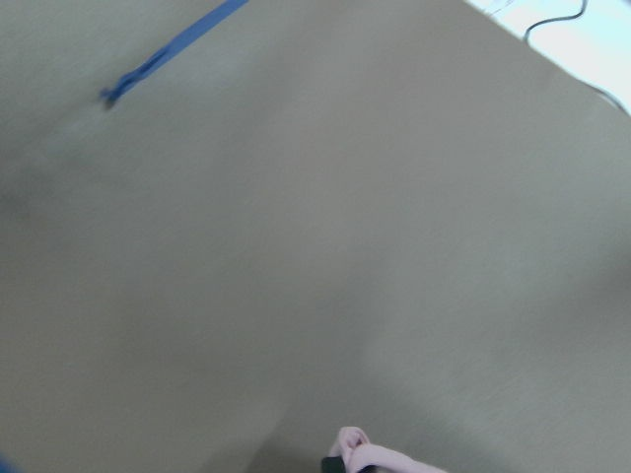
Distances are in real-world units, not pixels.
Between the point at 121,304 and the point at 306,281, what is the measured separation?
9.2 centimetres

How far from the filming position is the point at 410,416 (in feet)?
0.752

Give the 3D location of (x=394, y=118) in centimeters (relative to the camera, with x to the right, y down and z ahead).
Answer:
(5.5, -8.3, 31.8)

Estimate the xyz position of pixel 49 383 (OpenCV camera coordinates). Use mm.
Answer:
(-113, 61, 194)

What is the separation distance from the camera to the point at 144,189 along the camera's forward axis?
245mm

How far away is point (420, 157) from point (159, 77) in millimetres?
174

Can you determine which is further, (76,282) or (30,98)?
(30,98)

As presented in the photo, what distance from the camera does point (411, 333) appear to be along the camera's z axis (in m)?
0.249

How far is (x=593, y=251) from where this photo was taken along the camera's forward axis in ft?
1.027

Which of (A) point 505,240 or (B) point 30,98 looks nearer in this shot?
(B) point 30,98

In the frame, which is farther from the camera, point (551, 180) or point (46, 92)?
point (551, 180)

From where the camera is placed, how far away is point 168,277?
228 mm

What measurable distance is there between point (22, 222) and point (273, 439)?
0.158m

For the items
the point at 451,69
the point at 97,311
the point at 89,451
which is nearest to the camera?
the point at 89,451

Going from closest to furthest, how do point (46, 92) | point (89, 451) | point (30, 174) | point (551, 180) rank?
1. point (89, 451)
2. point (30, 174)
3. point (46, 92)
4. point (551, 180)

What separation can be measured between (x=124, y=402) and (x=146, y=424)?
0.013 metres

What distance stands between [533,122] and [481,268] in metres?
0.148

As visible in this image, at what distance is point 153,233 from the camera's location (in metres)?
0.236

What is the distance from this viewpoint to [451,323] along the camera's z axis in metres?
0.259

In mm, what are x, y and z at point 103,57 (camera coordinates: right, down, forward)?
(-128, -109, 276)

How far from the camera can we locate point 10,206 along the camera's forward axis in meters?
0.222

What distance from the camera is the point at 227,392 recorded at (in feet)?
0.694

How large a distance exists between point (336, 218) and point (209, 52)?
0.459 feet
